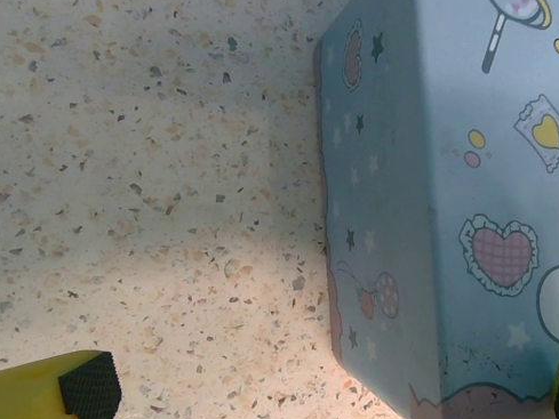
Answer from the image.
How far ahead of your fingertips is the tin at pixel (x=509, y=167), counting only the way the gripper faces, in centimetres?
1.7 centimetres

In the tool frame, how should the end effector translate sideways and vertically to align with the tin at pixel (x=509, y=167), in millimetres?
35 millimetres right, 40 millimetres up

